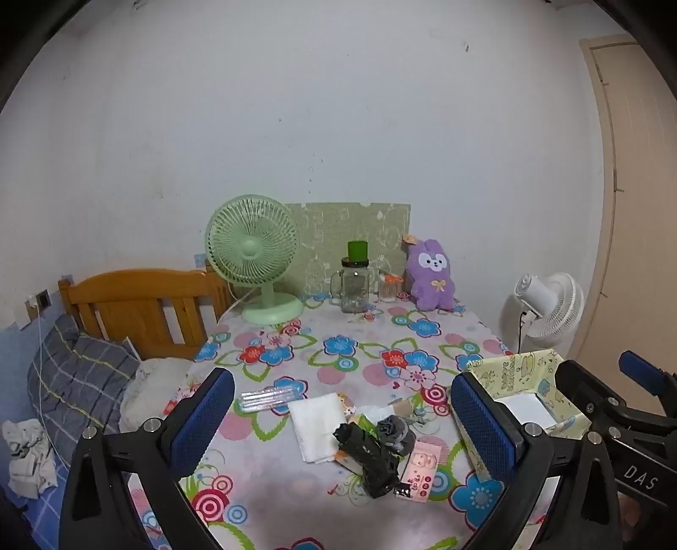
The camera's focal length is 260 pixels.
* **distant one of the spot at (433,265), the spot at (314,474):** The spot at (433,265)
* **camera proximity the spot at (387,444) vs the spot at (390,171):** The spot at (387,444)
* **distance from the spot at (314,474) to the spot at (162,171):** 35.0in
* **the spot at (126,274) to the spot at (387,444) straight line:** 37.3in
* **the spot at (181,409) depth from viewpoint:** 3.0in
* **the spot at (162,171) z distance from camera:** 24.2in
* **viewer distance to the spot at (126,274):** 27.1in
